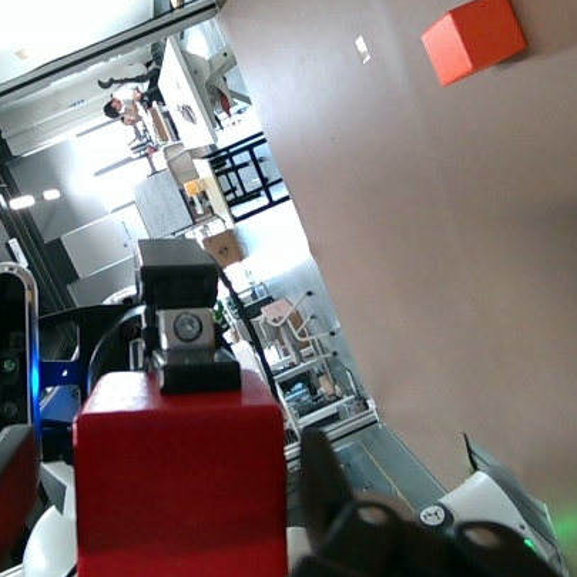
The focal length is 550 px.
If this photo were flipped upside down, would the orange-red cube seen at (473, 34) appear above the red block seen at (180, 477)? no
Which half of a non-mirrored copy of this photo contains the orange-red cube seen at (473, 34), right or left? right
Moving the red block seen at (180, 477) and the orange-red cube seen at (473, 34) only sideways so that one eclipses the other as seen from the camera, which does the eclipsing, the red block seen at (180, 477) or the orange-red cube seen at (473, 34)? the red block
If the two vertical halves of the frame changed places, would the red block seen at (180, 477) be found to the right of the centre line? yes
Is the red block seen at (180, 477) closer to the image's right edge than to its left edge? no
